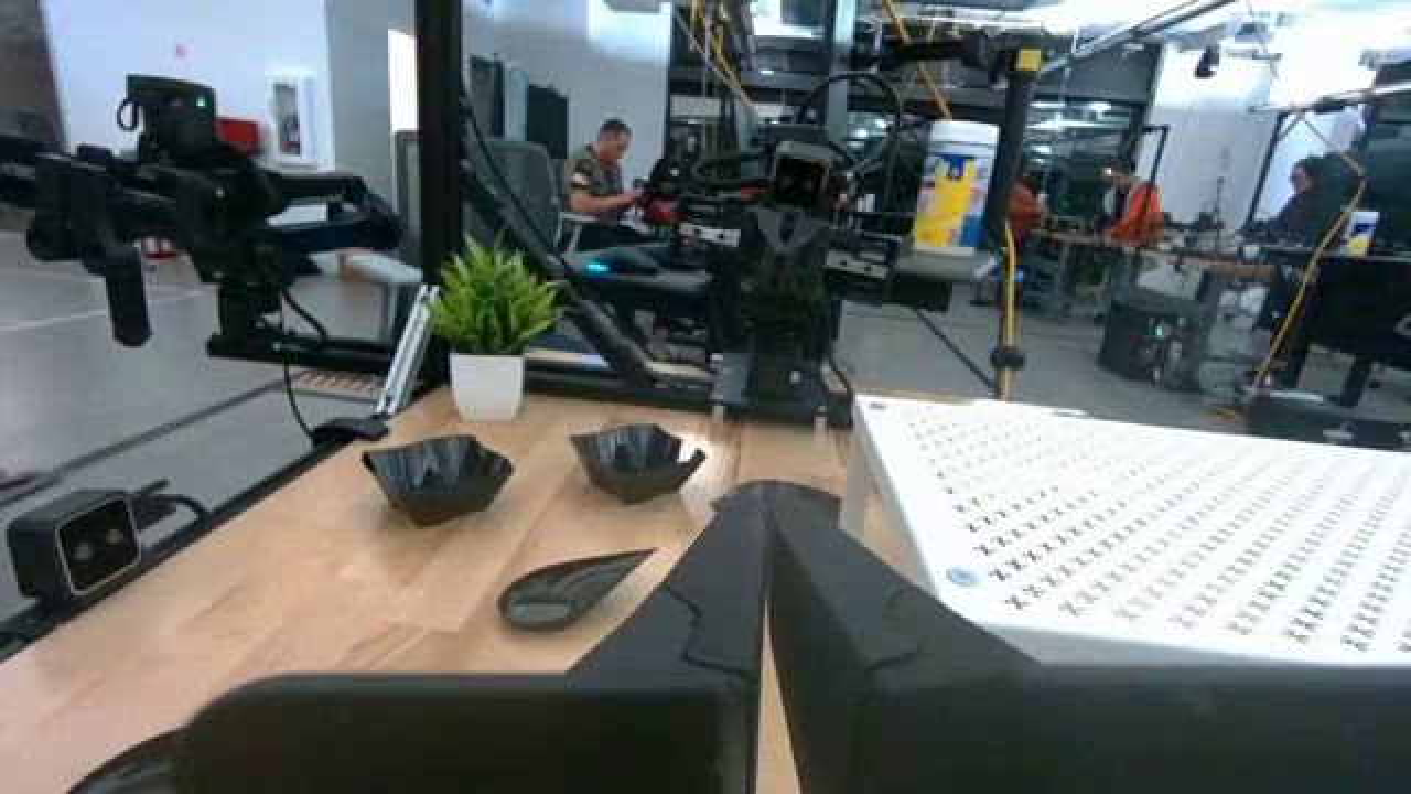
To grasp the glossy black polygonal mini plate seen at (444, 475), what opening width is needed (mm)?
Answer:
86 mm
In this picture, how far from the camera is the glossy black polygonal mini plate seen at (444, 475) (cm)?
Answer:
50.5 cm
